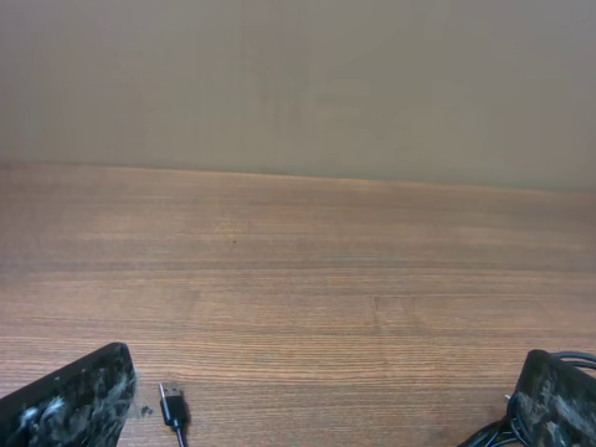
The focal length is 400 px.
[request] what depth is the spot at 157,114 at
Answer in cm. Round it.
[reply] 59 cm
[request] Along the viewing direction, how far away is the spot at 92,248 in cm? Round it.
[reply] 43 cm
[request] The spot at 65,162 vs the spot at 483,25: is the first one farther from the camera?
[reply] yes
[request] Based on this photo, what's the distance between the spot at 93,92 and the spot at 65,162 in cm? Round it.
[reply] 12 cm
[request] What depth would a depth sensor at the camera report for the spot at 407,420 in cm? Round it.
[reply] 27 cm
